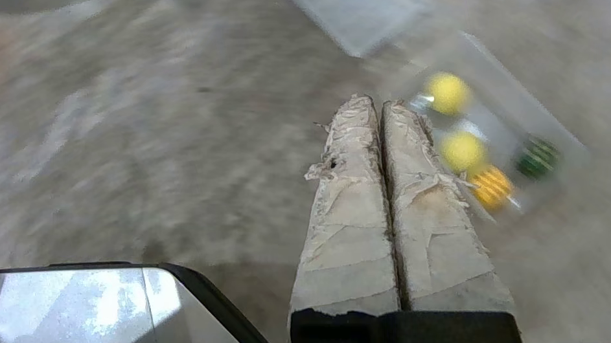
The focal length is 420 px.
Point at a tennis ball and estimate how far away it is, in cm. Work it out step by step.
Pixel: (448, 88)
Edge pixels: (427, 82), (464, 103)
Apparent size = √((464 − 427)² + (103 − 82)²) = 43 px
Actual size ≈ 7.0 cm
Distance = focal length × actual size ÷ apparent size = 420 × 7.0 ÷ 43 = 68.4 cm
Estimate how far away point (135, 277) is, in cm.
40.4
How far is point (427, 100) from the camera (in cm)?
71.9
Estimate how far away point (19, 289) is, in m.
0.429
